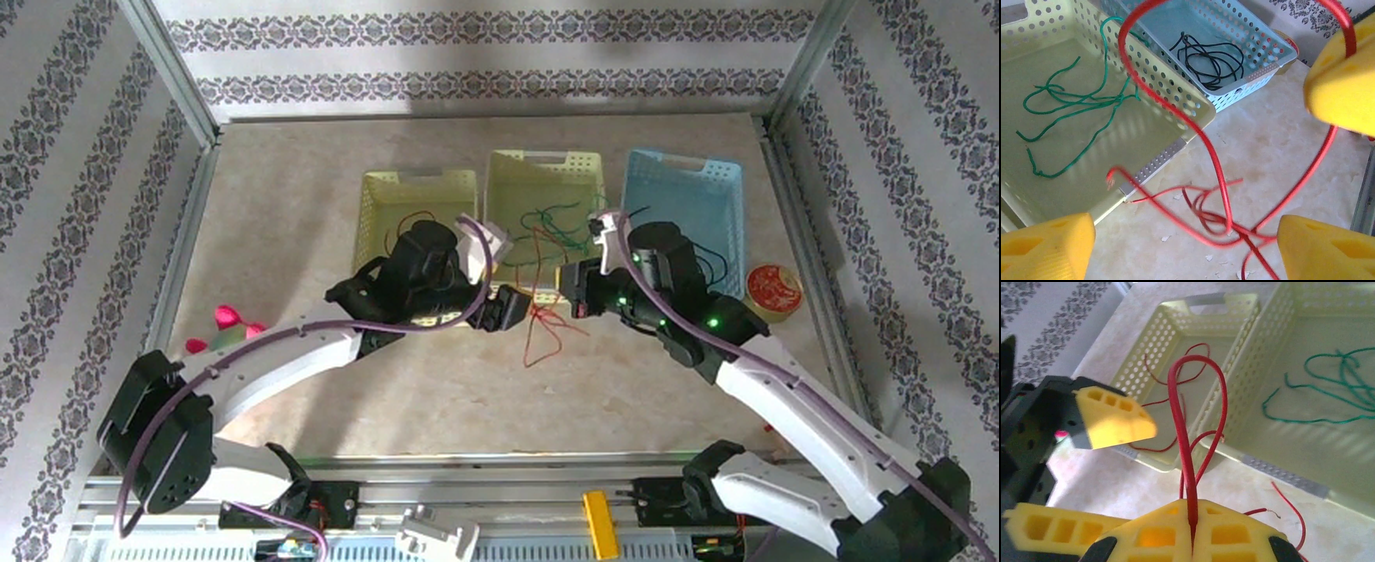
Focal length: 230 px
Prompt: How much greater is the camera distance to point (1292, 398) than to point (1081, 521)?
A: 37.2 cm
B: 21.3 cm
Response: B

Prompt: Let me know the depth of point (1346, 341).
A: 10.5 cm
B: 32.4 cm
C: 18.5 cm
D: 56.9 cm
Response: B

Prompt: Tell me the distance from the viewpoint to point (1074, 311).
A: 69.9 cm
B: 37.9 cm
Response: A

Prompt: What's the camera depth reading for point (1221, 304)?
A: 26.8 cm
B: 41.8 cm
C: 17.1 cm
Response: B

